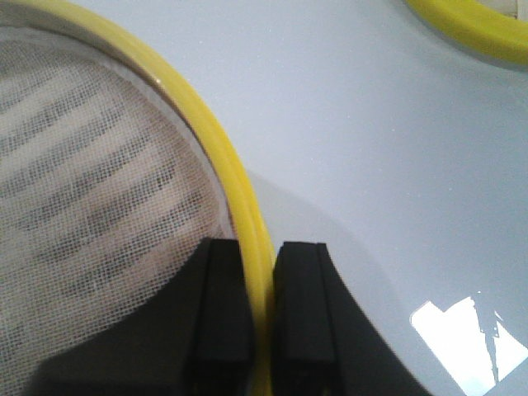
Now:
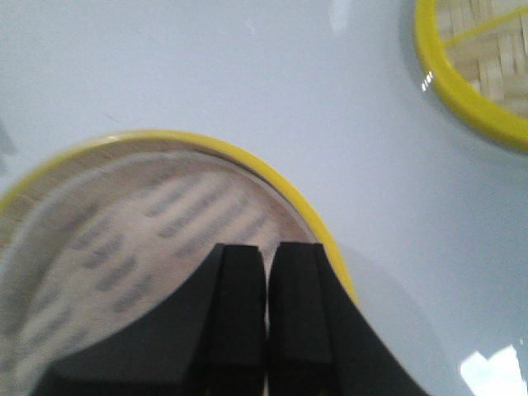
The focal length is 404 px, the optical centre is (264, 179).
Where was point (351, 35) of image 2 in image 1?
out of view
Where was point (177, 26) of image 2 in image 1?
out of view
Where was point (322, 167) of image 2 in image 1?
[249, 83]
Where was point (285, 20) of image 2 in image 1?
out of view
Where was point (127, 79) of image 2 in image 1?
out of view
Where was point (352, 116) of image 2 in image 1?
[288, 16]
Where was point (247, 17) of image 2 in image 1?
out of view
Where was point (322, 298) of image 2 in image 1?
on the gripper
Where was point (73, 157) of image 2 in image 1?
out of view
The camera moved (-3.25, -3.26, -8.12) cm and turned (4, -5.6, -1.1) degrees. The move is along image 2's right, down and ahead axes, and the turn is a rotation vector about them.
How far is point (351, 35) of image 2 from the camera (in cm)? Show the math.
Same point in image 1: out of view, so can't triangulate
Depth: about 37.2 cm
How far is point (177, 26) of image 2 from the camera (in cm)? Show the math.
Same point in image 1: out of view, so can't triangulate
Depth: about 40.0 cm
